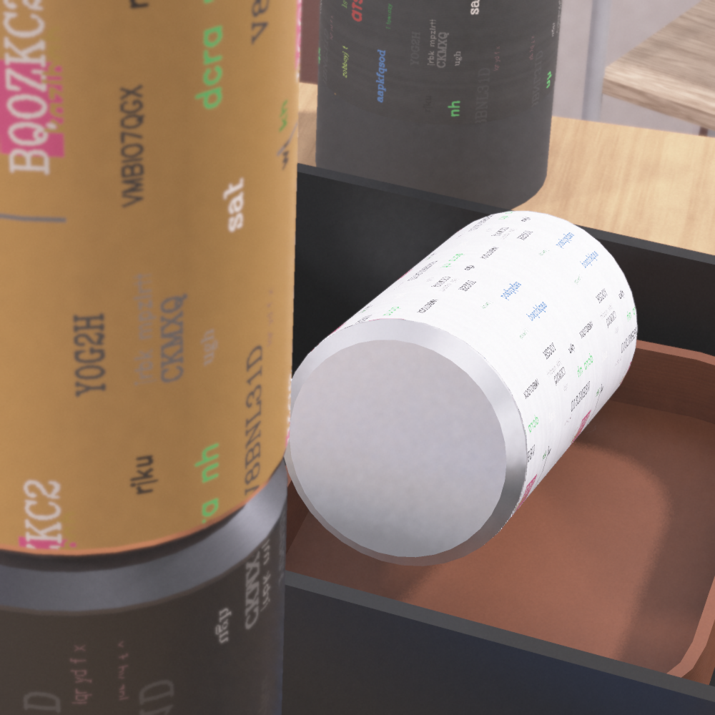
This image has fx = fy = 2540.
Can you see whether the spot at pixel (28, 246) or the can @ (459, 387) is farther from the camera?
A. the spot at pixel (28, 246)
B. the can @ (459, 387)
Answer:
B
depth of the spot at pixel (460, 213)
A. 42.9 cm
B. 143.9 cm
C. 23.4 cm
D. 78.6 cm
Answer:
D
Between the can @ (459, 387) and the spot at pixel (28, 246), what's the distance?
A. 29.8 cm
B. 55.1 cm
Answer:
A
